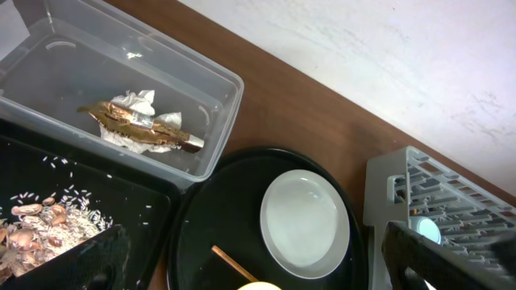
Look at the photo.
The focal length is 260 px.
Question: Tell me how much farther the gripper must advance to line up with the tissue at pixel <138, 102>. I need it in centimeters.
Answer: ~29.9 centimeters.

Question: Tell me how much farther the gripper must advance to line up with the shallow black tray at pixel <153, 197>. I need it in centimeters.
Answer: ~24.4 centimeters.

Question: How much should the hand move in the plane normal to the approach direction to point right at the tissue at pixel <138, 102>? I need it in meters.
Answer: Left by 0.177 meters, down by 0.039 meters.

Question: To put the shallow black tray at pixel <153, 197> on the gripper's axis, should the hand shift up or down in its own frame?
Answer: Down.

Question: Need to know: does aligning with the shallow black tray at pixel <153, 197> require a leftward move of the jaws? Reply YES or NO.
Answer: YES.

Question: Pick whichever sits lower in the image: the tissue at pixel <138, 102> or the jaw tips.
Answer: The jaw tips.

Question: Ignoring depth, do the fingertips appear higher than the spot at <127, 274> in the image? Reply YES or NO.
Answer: YES.

